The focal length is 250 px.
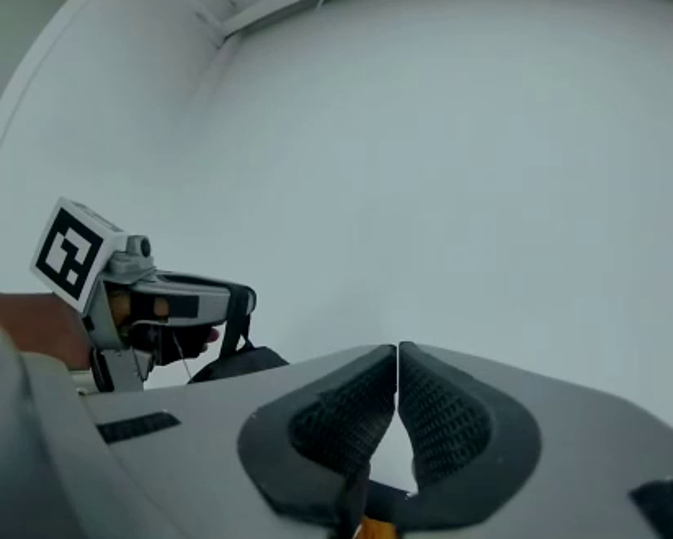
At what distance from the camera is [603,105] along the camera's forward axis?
1.283 ft

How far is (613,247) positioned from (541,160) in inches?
13.09

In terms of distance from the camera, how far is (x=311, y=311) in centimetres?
85.2

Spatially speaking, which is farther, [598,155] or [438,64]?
[438,64]

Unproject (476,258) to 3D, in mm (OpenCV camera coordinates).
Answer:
(380, -18, 609)

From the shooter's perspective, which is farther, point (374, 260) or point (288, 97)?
point (288, 97)

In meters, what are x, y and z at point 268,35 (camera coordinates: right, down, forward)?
(-0.576, -1.594, 1.282)

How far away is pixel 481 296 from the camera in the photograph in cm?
59.7

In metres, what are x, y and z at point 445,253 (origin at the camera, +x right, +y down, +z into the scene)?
(0.305, -0.037, 0.654)

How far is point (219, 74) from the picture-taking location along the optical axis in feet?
4.74

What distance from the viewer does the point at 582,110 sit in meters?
0.43

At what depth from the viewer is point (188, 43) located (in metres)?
1.27

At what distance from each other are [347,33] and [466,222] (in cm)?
119.4

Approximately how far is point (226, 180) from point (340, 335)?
0.93 m

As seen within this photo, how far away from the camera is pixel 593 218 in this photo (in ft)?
1.45

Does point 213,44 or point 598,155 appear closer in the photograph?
point 598,155

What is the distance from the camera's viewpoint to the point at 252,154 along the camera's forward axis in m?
1.11

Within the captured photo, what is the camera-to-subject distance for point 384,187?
2.501 ft

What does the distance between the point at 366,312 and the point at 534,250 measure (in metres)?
0.52

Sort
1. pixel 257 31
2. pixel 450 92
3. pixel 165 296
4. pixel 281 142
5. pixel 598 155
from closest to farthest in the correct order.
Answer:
pixel 165 296 < pixel 598 155 < pixel 450 92 < pixel 281 142 < pixel 257 31

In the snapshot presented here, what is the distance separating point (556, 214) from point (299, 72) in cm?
132.5

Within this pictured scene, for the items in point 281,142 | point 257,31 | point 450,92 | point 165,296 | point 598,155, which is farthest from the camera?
point 257,31

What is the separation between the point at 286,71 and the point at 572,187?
144.6 centimetres
